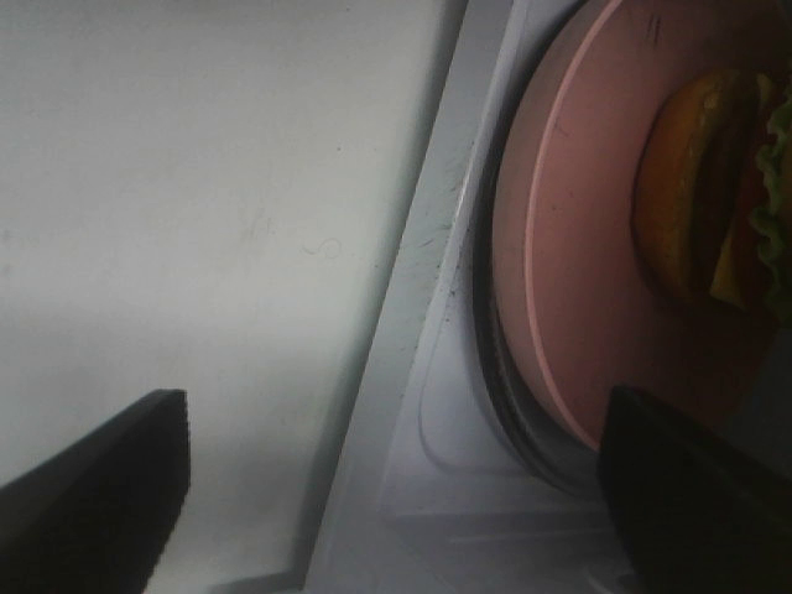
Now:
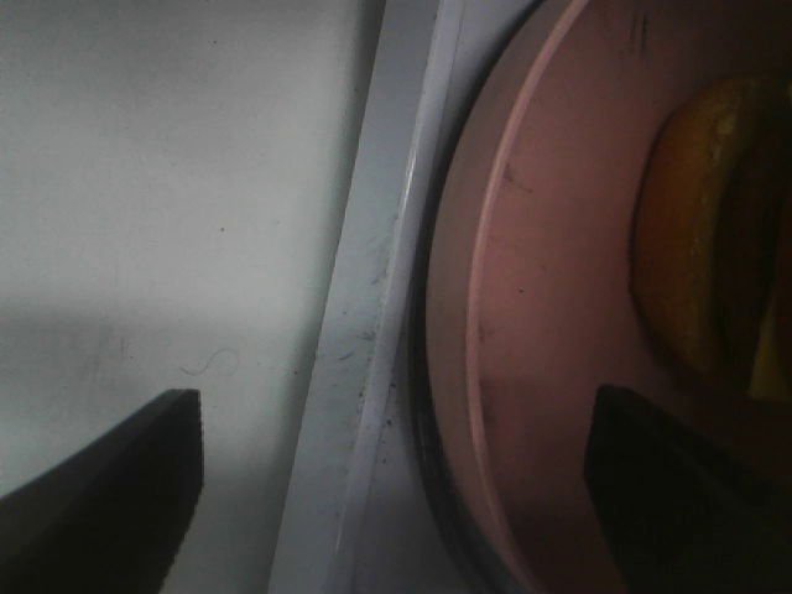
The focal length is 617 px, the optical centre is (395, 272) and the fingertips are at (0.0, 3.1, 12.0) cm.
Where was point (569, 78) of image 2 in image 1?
[604, 56]
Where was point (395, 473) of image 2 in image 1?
[454, 330]
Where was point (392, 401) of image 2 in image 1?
[457, 278]
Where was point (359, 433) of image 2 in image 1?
[435, 292]
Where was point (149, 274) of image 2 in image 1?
[289, 174]
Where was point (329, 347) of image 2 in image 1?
[412, 238]
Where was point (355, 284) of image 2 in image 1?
[436, 191]
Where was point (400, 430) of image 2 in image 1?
[460, 300]
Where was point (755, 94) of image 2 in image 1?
[734, 82]
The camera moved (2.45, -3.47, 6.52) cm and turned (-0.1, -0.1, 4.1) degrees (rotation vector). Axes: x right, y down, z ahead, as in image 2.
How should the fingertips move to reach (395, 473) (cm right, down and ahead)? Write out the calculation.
Match in image 1: (454, 330)
Lens distortion: small
Without the rotation = (454, 330) rotated by (0.1, 0.1, -4.1) degrees = (459, 325)
Parallax in y = 325 - 473 = -148 px
Pixels from centre = 325 - 272 = 53 px
Depth = (focal length * move down - pixels from centre * move ahead) / parallax = (617 * (-3.47) - 53 * 6.52) / (-148) = (-2140.99 - 345.56) / (-148) = -2486.55 / (-148) = 16.8 cm
Right of the camera = (x - centre x) * depth / focal length = (395 - 395) * 16.8 / 617 = 0.0 cm
Down from the camera = (y - centre y) * depth / focal length = (473 - 272) * 16.8 / 617 = 5.5 cm
From the fingertips = (right, down, depth) - fingertips = (0.0, 5.5, 16.8) - (0.0, 3.1, 12.0) = (0.0, 2.4, 4.8) cm
Would the fingertips close on that exact spot? no
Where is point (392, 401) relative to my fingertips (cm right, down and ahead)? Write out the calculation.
Match in image 1: (457, 278)
Lens distortion: small
Without the rotation = (457, 278) rotated by (0.1, 0.1, -4.1) degrees = (458, 272)
Parallax in y = 272 - 401 = -129 px
Pixels from centre = 272 - 272 = 0 px
Depth = (focal length * move down - pixels from centre * move ahead) / parallax = (617 * (-3.47) - 0 * 6.52) / (-129) = (-2140.99 - 0) / (-129) = -2140.99 / (-129) = 16.6 cm
Right of the camera = (x - centre x) * depth / focal length = (392 - 395) * 16.6 / 617 = -0.1 cm
Down from the camera = (y - centre y) * depth / focal length = (401 - 272) * 16.6 / 617 = 3.5 cm
From the fingertips = (right, down, depth) - fingertips = (-0.1, 3.5, 16.6) - (0.0, 3.1, 12.0) = (-0.1, 0.4, 4.6) cm
Would the fingertips close on that exact spot? no
